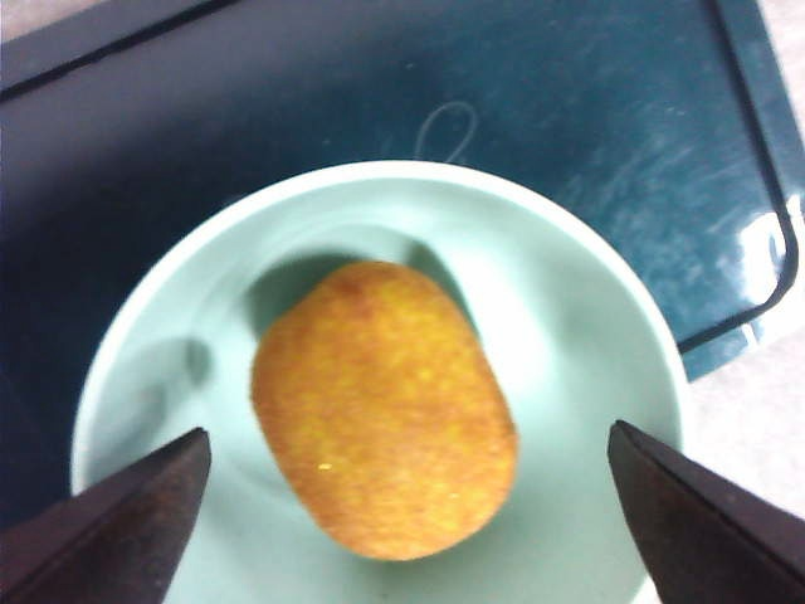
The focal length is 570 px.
Prompt: If the robot picked up the mint-teal bowl at pixel column 591, row 316, which way would it have to carry it in the image to reach the yellow-orange fruit, down or up?
Response: down

Prompt: Pretend the robot grabs the yellow-orange fruit and brings it to the mint-teal bowl at pixel column 591, row 316. Does the gripper carry it left or right in the frame?
Response: right

Prompt: Is the yellow-orange fruit narrow enough for the jaws at an opening of 2.4cm?
Response: No.

